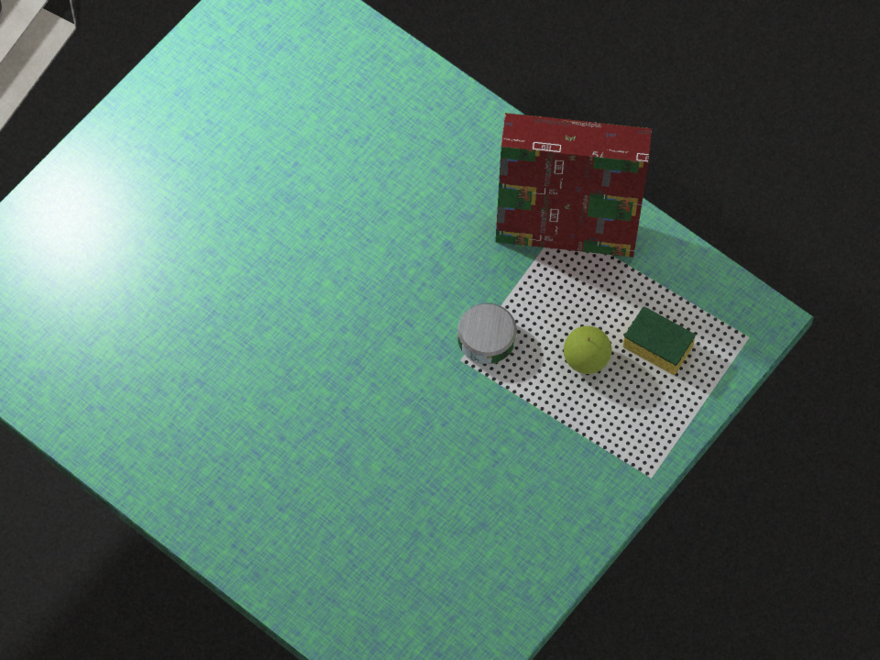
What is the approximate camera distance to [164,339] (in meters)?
4.073

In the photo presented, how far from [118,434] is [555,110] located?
147.2 centimetres

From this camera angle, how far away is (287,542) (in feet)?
12.928

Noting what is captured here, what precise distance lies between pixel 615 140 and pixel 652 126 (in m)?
1.307

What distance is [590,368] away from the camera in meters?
4.014

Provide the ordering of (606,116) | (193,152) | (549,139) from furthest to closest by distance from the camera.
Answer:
1. (606,116)
2. (193,152)
3. (549,139)

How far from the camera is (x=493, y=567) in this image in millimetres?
3927

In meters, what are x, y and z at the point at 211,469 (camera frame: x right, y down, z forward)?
(-0.324, 0.198, 3.986)

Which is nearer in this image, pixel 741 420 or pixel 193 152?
pixel 193 152

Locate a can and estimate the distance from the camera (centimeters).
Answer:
(487, 333), 404.3 centimeters

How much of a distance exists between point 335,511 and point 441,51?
1.511 m

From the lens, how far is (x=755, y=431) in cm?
492.4

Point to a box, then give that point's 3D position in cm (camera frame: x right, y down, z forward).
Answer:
(571, 184), at (18.5, -20.4, 395.9)

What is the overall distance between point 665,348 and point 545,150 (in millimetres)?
358

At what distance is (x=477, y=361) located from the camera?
4055mm

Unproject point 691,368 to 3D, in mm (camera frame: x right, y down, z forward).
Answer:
(363, 55, 4061)

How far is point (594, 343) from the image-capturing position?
4.007m

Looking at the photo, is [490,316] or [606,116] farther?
[606,116]

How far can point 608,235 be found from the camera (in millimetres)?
4083
